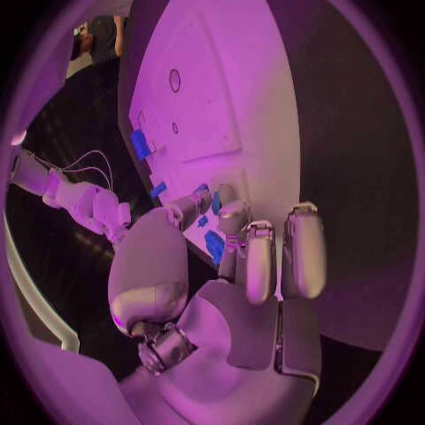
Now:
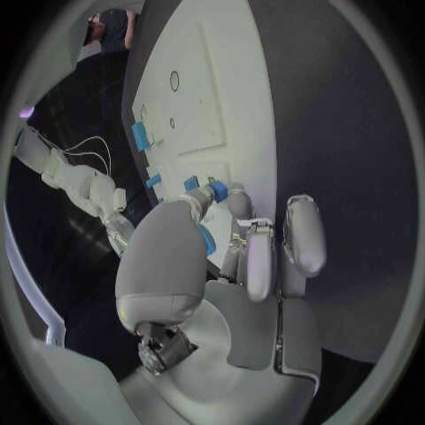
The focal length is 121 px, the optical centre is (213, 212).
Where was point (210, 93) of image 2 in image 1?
[220, 90]
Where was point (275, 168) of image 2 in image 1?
[299, 172]
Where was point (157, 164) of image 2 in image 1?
[160, 172]
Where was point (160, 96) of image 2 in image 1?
[159, 99]
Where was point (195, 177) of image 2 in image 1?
[205, 185]
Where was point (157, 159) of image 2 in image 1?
[160, 168]
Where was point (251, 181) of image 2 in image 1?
[271, 187]
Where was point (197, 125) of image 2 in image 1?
[206, 128]
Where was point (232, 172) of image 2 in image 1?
[249, 177]
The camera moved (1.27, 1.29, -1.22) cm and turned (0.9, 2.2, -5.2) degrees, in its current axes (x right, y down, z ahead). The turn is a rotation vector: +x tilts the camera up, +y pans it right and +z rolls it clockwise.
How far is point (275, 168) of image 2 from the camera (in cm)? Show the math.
Same point in image 1: (299, 172)
Lens distortion: too large to triangulate
Depth by eye: about 9.4 cm
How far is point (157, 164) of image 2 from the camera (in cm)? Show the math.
Same point in image 1: (160, 172)
Lens distortion: too large to triangulate
Depth by eye: about 27.7 cm
